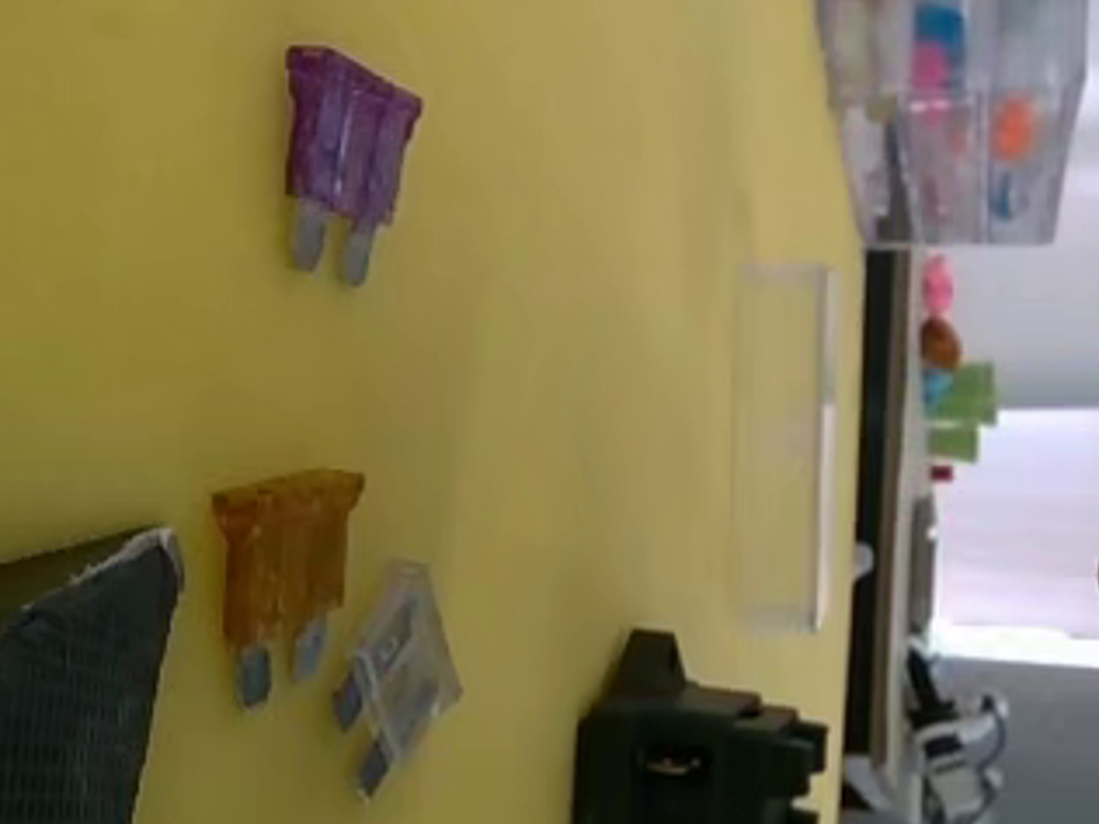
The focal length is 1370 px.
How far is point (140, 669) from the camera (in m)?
0.09
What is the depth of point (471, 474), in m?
0.17
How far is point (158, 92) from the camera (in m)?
0.10
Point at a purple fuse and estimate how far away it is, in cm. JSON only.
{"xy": [356, 116], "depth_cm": 12.5}
